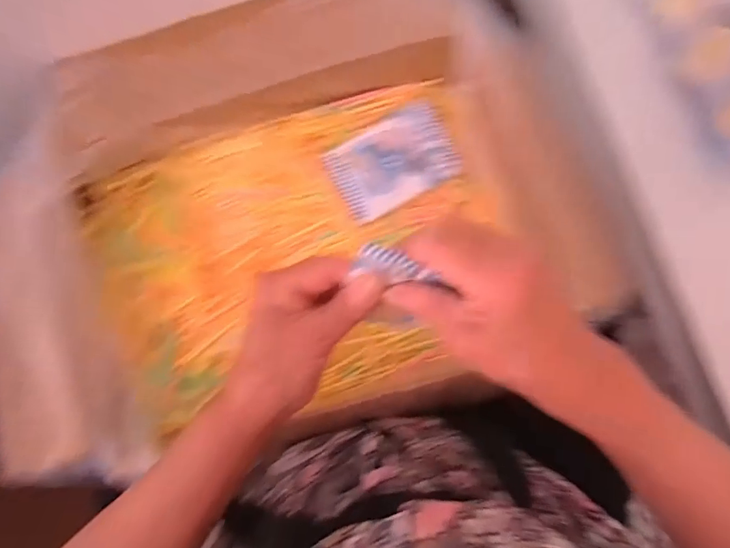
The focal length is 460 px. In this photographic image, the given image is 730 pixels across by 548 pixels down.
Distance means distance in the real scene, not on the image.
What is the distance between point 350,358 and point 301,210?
0.141m

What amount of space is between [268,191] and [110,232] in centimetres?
14.9

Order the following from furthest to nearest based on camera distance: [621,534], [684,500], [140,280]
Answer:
[140,280] > [621,534] > [684,500]

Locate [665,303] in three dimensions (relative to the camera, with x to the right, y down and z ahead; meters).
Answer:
(0.254, 0.025, 0.372)

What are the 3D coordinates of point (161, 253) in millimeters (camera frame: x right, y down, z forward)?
(-188, -19, 440)

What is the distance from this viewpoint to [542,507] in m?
0.340

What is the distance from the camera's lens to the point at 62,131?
0.400 meters

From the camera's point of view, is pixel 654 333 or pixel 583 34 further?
pixel 583 34

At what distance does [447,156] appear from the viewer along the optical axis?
426mm

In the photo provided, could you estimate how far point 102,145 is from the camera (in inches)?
16.10

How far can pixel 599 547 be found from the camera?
0.352 meters

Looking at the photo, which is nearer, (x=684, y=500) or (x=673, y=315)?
(x=684, y=500)

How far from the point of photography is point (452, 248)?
22.6cm

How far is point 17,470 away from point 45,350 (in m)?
0.100

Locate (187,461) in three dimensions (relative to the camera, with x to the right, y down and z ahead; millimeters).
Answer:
(-106, 112, 276)

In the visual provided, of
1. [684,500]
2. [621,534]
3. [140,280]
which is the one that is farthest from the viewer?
[140,280]

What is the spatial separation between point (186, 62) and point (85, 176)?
13.7 centimetres

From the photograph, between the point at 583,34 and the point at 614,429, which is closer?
the point at 614,429

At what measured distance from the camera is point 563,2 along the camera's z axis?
1.434 ft

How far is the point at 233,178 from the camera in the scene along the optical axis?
429 millimetres

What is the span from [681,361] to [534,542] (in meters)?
0.219

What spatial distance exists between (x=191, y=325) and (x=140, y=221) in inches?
4.46

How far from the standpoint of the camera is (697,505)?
0.241m
